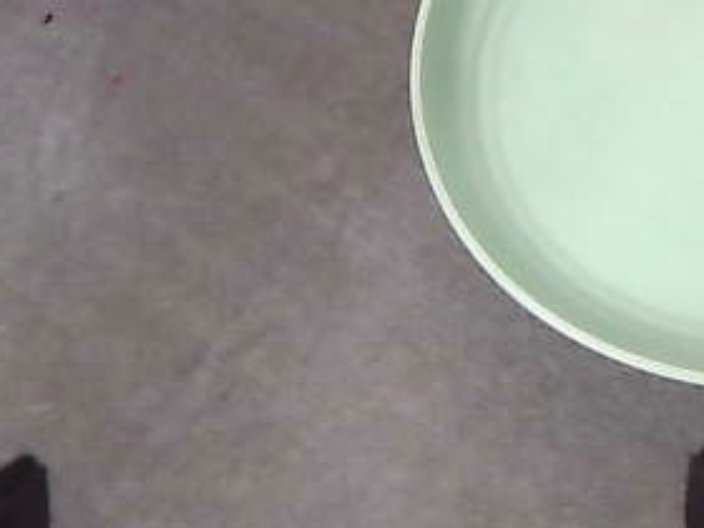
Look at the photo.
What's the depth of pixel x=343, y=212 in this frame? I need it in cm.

36.4 cm

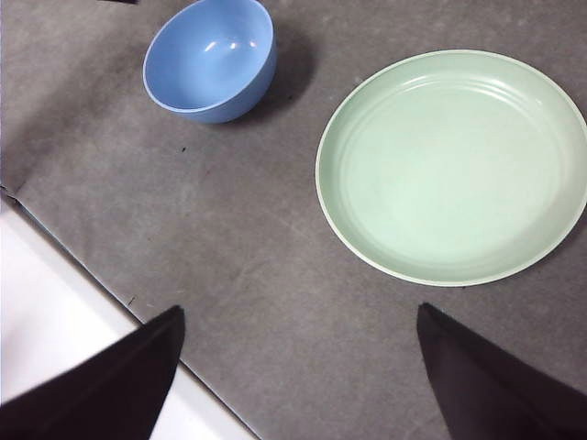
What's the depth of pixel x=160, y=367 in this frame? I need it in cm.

10.5 cm

